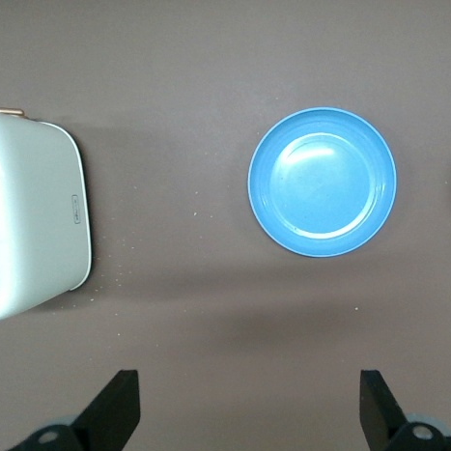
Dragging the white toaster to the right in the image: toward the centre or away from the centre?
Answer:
toward the centre
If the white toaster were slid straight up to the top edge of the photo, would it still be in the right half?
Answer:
no
